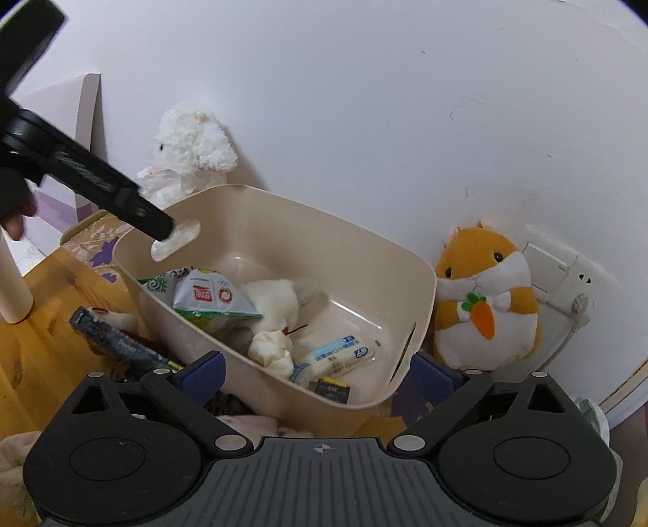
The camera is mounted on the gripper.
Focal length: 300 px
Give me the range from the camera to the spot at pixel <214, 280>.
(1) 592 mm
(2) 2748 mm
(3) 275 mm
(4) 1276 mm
(3)
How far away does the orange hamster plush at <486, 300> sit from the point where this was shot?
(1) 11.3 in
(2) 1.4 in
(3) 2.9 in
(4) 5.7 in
(1)
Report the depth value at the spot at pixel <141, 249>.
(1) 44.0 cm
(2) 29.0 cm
(2)
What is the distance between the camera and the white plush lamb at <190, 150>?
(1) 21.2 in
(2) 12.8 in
(2)
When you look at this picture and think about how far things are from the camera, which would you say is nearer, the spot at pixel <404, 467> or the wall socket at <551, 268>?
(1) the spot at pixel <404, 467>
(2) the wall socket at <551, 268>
(1)
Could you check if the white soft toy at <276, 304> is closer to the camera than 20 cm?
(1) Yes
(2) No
(2)
